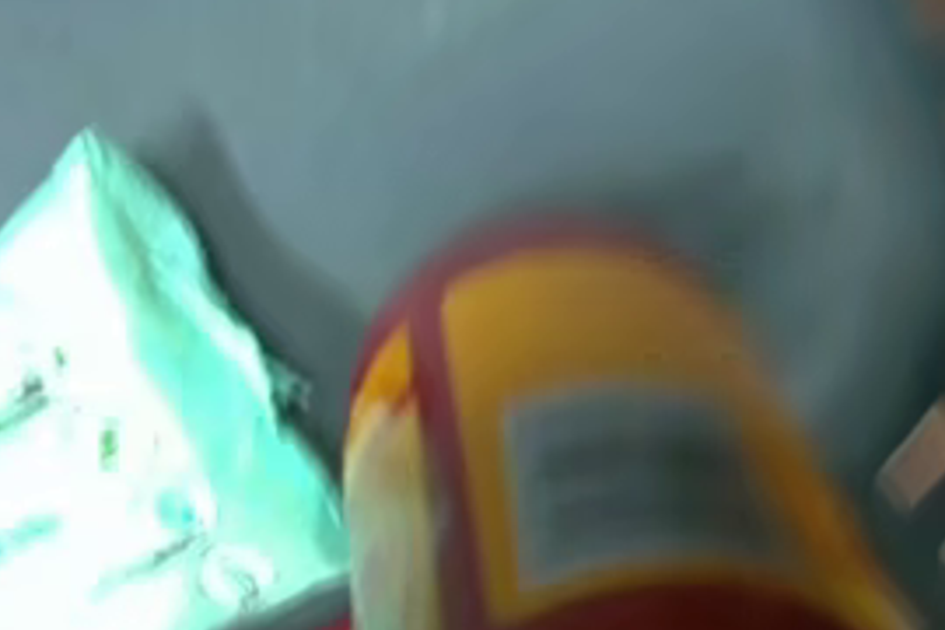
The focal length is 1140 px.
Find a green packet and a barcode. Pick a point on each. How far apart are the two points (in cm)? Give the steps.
Green packet: at (33, 498), depth ≈ 17.9 cm
Barcode: at (624, 453), depth ≈ 10.2 cm
Difference in the image plane ≈ 8.8 cm
Depth difference = 17.9 − 10.2 = 7.7 cm
Straight-line distance = √(difference in the image plane² + depth difference²) = √(8.8² + 7.7²) = 11.7 cm
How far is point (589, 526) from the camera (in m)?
0.094
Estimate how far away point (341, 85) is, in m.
0.188
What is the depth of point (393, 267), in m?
0.196
